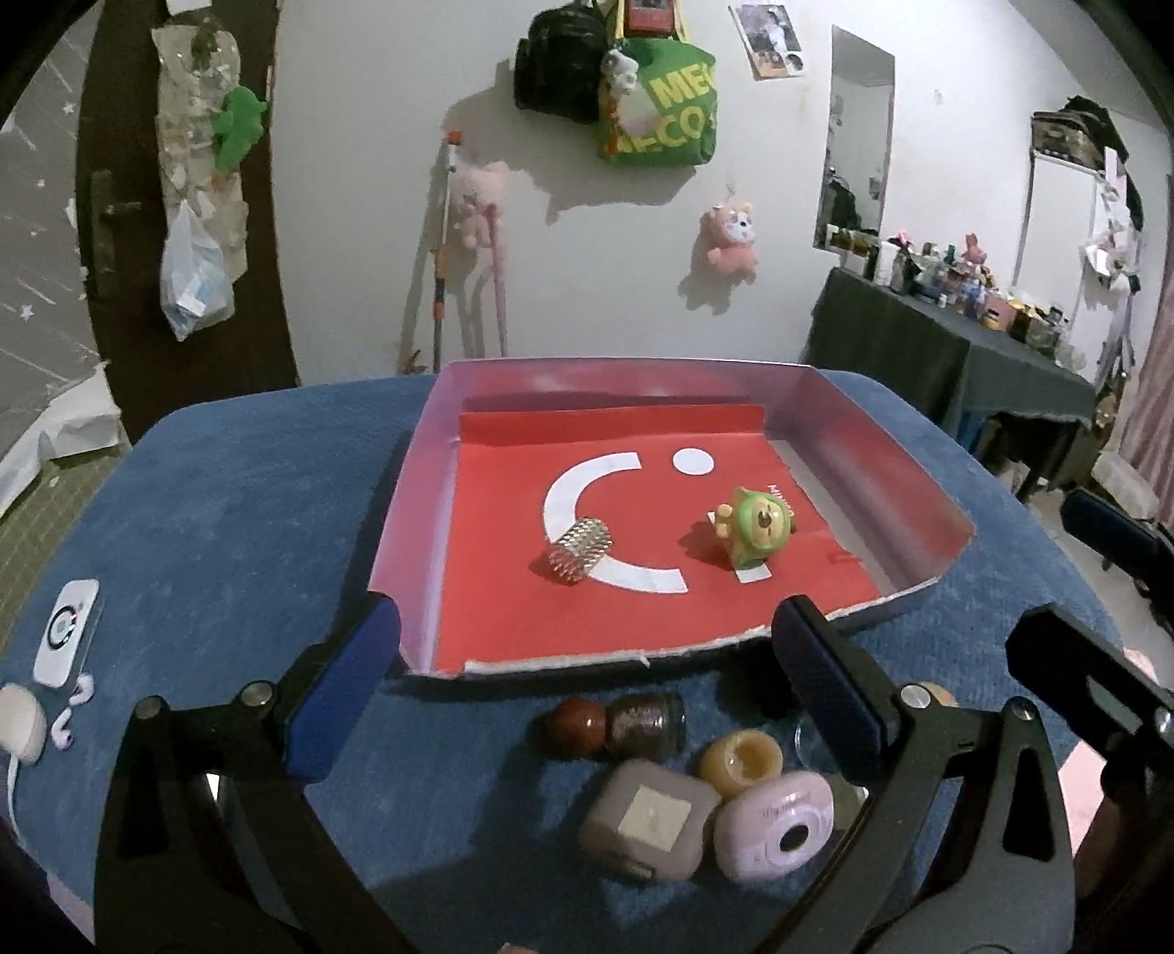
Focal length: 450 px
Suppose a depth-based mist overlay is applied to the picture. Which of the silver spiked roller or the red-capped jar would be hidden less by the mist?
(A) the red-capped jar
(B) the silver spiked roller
(A) the red-capped jar

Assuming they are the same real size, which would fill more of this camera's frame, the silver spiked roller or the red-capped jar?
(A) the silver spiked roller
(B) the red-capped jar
(B) the red-capped jar

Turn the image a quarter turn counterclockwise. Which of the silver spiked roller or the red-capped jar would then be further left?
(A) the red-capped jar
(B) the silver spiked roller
(B) the silver spiked roller

